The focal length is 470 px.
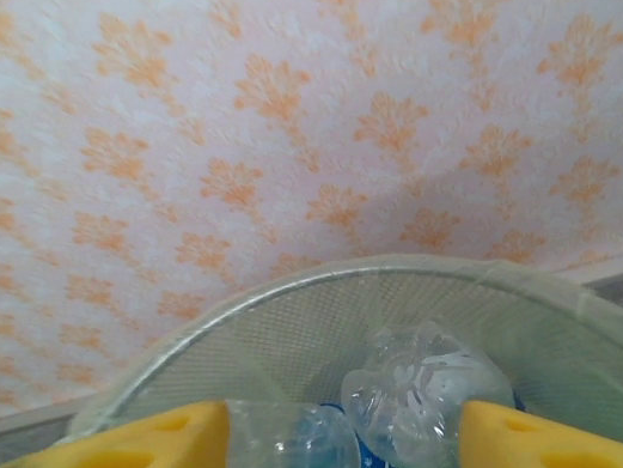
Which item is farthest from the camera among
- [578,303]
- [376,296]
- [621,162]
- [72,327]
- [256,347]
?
[72,327]

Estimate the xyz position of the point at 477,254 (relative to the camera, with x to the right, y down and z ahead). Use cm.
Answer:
(16.9, 2.1, 46.4)

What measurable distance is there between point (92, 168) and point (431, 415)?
1.124ft

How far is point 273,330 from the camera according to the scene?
0.222 meters

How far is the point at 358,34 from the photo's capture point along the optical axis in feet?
1.032

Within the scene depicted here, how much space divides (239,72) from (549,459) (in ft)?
1.047

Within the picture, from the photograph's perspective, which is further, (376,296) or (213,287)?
(213,287)

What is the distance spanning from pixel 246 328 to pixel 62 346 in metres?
0.469

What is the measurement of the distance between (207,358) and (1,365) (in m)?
0.543

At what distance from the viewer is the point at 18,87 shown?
347mm

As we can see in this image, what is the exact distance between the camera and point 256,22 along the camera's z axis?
0.311 metres

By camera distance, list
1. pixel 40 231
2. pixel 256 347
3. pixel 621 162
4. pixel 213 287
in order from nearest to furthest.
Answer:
pixel 256 347
pixel 621 162
pixel 40 231
pixel 213 287

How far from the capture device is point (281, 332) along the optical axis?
223mm

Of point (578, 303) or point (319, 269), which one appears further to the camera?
point (319, 269)

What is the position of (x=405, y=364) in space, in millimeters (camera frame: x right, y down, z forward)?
(37, 51, 179)

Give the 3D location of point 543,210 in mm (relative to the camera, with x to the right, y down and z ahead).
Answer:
(217, -22, 423)

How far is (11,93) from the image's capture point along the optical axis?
350 mm

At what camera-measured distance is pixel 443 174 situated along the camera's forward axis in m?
0.396

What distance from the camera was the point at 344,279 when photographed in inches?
8.00

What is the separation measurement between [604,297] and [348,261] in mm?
346

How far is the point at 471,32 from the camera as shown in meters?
0.312

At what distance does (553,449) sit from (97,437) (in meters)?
0.071

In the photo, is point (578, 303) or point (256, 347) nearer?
point (578, 303)
